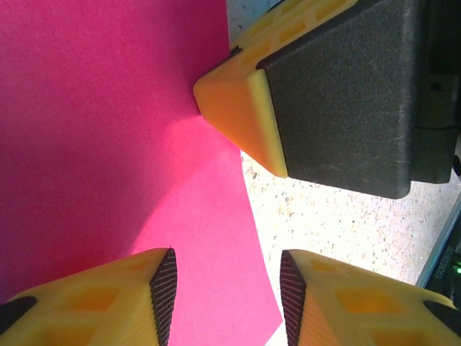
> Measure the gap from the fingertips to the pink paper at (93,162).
Approximately 5.0cm.
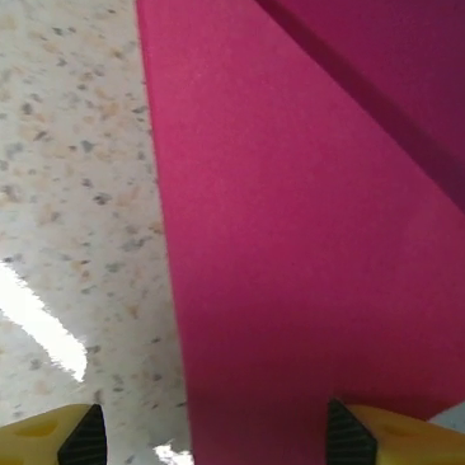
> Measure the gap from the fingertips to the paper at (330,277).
Approximately 4.2cm.
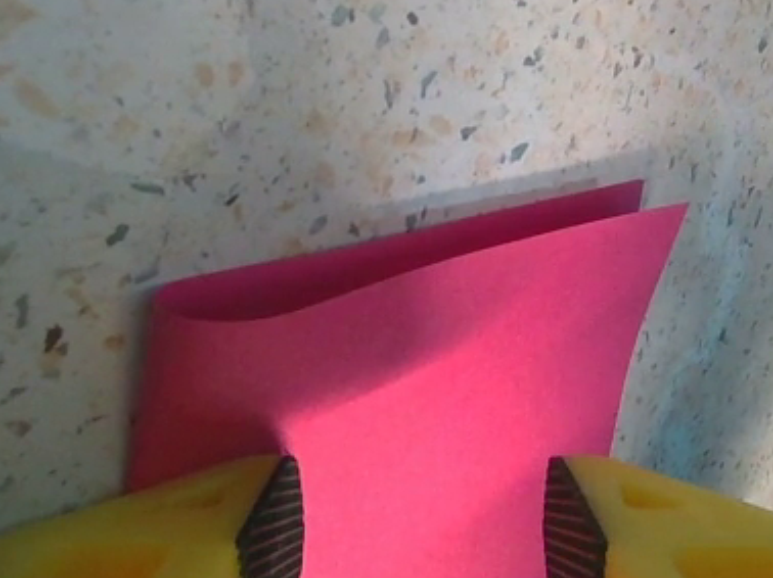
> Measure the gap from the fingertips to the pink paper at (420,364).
Approximately 1.6cm.
